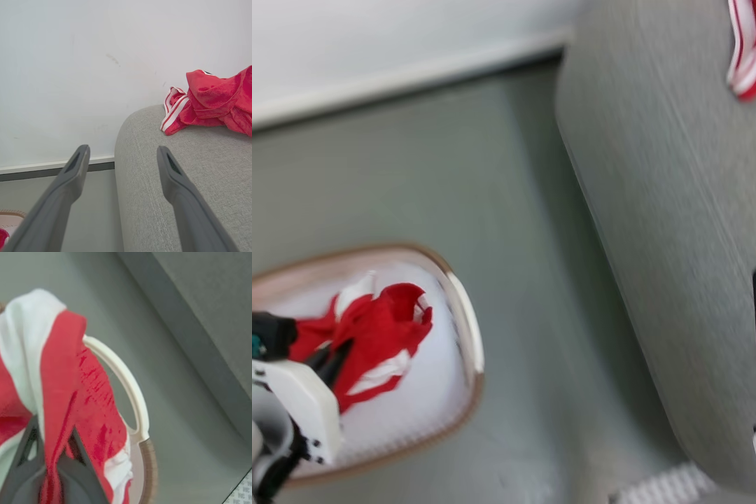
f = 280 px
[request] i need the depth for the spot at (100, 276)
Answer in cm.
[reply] 51.9
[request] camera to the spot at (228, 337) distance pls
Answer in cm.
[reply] 41.3
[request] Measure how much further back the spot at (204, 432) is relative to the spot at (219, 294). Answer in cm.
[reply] 12.7
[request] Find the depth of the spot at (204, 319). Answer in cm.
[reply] 42.4
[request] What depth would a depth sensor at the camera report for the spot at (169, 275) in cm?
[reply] 42.8
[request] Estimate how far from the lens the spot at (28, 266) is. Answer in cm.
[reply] 45.0
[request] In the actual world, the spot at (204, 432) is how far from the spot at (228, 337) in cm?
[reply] 18.0
